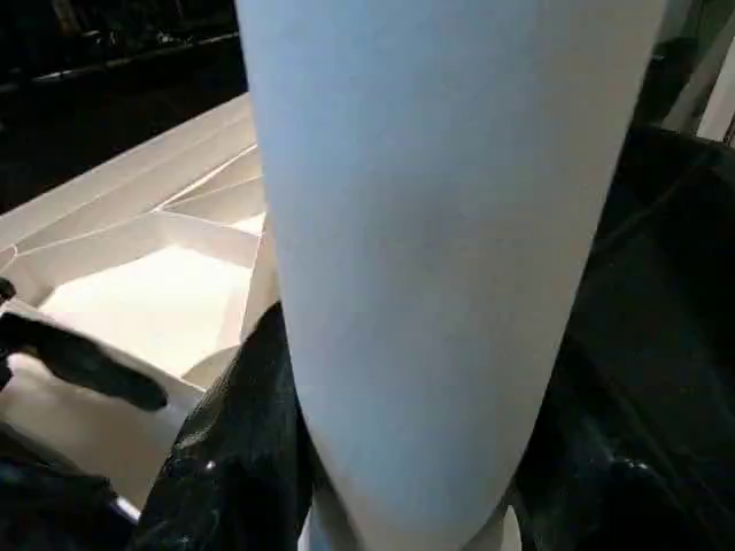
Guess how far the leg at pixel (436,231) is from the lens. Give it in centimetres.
~4.9 cm
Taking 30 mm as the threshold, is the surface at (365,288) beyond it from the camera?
Yes
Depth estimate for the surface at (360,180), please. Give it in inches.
~1.9 in
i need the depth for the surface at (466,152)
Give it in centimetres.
~4.5 cm
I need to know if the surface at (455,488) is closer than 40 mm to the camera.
No
